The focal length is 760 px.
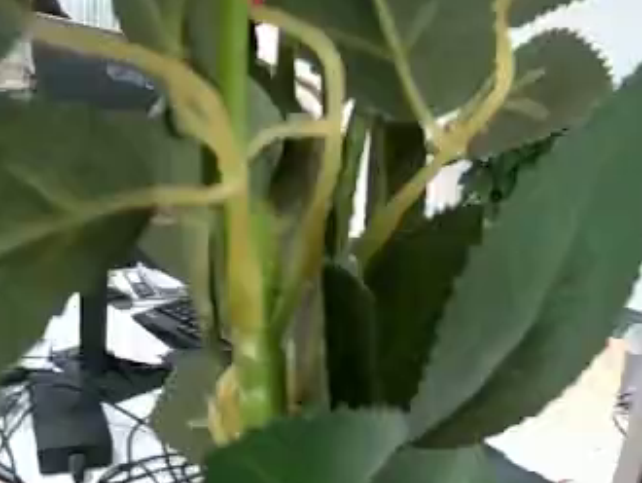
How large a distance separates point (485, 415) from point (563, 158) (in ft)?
0.115

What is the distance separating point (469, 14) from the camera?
3.62 inches

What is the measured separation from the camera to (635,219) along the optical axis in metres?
0.087

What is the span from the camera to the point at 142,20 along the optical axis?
0.085 meters

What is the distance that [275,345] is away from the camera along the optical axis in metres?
0.100

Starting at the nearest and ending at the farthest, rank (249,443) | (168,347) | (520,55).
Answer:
(249,443)
(520,55)
(168,347)

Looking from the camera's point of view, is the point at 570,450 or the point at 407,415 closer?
the point at 407,415

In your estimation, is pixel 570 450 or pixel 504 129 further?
pixel 570 450

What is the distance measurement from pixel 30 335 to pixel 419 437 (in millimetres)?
50

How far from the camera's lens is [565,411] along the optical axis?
3.402 feet

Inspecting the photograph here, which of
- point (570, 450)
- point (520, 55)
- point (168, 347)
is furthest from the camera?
point (168, 347)

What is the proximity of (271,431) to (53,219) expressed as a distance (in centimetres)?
3.3

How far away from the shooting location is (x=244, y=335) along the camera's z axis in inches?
3.87

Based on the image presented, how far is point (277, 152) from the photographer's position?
0.098m

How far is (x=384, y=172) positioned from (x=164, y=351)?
108.3 centimetres

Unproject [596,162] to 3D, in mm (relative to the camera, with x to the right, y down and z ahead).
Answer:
(31, -9, 85)

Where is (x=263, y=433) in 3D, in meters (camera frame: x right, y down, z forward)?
(-0.006, 0.021, 0.081)

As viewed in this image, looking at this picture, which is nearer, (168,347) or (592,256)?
(592,256)

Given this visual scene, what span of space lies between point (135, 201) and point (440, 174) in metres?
0.040

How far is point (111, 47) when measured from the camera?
0.084 metres

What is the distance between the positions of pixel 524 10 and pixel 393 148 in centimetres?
2.3

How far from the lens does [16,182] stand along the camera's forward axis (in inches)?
3.13

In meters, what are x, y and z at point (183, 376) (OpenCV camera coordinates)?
(-0.021, 0.021, 0.117)
